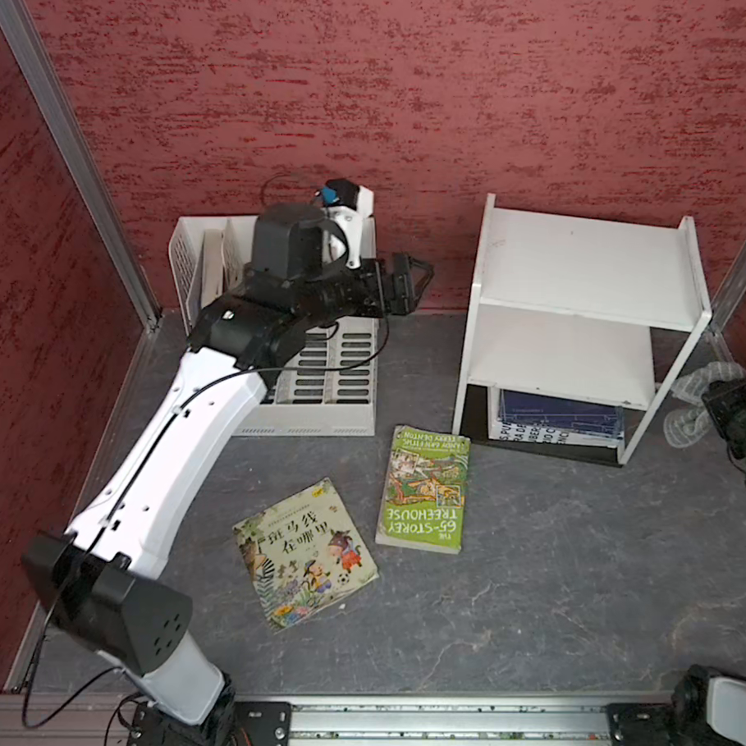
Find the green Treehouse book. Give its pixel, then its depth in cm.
(424, 502), 93.4 cm
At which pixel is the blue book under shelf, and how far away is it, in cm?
(526, 415), 97.6 cm
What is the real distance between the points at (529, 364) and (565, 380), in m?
0.059
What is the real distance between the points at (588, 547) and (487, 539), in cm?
15.6
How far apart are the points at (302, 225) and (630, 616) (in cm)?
71.7
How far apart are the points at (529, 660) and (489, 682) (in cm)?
6.4
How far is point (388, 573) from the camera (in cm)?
89.3
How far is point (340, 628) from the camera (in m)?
0.841
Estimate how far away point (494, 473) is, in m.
1.001
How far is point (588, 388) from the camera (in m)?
0.900
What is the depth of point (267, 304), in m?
0.544
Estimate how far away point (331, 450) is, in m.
1.027
